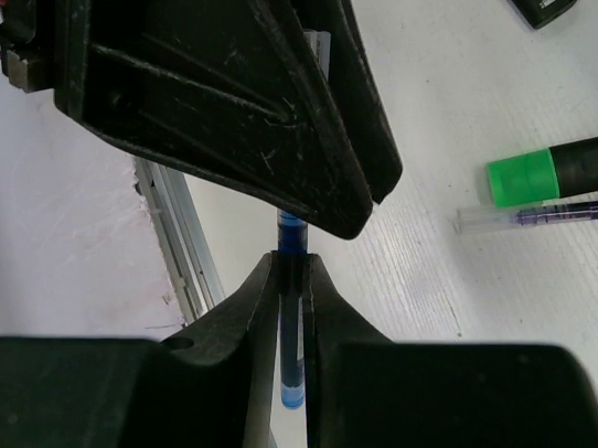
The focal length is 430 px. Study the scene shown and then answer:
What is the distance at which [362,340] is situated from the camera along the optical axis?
0.077 metres

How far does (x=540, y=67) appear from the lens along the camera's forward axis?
0.230m

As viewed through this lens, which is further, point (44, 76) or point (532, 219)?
point (532, 219)

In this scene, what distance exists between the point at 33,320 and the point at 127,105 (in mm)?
422

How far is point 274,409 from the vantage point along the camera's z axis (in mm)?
317

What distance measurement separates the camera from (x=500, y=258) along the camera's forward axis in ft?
0.797

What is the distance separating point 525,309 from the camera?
23.8cm

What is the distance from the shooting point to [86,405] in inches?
1.25

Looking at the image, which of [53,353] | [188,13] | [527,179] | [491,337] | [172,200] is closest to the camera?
[53,353]

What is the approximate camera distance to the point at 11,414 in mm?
31

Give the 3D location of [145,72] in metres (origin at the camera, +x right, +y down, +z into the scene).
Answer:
(-0.041, -0.040, 0.114)

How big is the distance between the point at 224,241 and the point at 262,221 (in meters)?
0.037

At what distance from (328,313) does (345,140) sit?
42mm

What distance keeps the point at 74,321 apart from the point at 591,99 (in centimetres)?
44.7

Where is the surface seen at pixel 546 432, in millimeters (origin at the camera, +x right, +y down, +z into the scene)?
(17, 14, 29)

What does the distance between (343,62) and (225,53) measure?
35mm

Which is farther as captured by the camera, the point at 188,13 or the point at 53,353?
the point at 188,13

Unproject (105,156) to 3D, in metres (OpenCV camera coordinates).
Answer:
(-0.172, -0.060, 0.387)

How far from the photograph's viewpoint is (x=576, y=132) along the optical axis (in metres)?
0.223

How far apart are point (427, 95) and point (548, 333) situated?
0.502ft

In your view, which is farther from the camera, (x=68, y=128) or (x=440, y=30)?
(x=68, y=128)

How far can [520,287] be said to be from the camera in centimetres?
23.9

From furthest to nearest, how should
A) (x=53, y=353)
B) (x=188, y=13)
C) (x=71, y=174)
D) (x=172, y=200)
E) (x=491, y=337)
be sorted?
(x=71, y=174), (x=172, y=200), (x=491, y=337), (x=188, y=13), (x=53, y=353)
